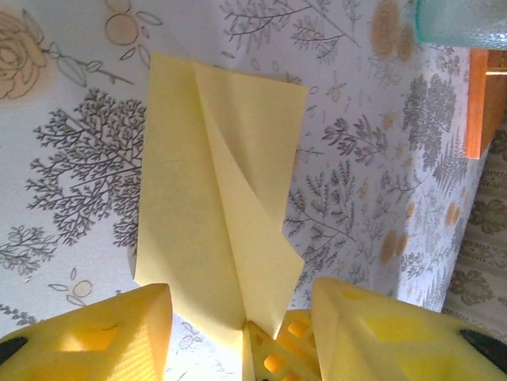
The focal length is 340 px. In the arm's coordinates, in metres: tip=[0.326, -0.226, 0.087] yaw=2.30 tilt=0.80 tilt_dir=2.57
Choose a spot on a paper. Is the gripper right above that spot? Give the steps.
Paper: at (215, 198)
Spot straight below the gripper: (123, 225)
Gap right in the picture ≈ 0.049 m
Gap up in the picture ≈ 0.001 m
Picture right, in the arm's axes = (cos(yaw), sin(yaw)) = (cos(2.30), sin(2.30)) = (-0.666, 0.746)
Picture up, in the arm's axes = (-sin(yaw), cos(yaw)) = (-0.746, -0.666)
Move = gap right × picture right + gap up × picture up = 0.049 × (-0.666, 0.746) + 0.001 × (-0.746, -0.666) = (-0.033, 0.036) m
New position = tip + move = (0.326, -0.226) + (-0.033, 0.036) = (0.293, -0.190) m
Distance to move = √((-0.033)² + 0.036²) = 0.049 m
Lined up (within 0.02 m)? 0.049 ≥ 0.02, so no
